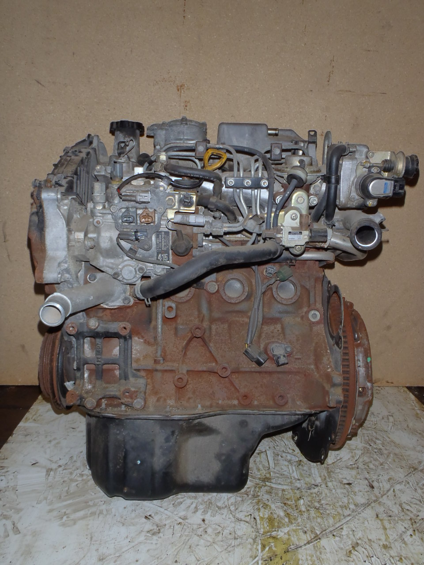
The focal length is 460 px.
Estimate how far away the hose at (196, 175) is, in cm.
78.5
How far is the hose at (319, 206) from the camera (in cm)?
83.5
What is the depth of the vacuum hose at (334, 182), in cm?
82.0
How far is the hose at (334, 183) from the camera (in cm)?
82.0
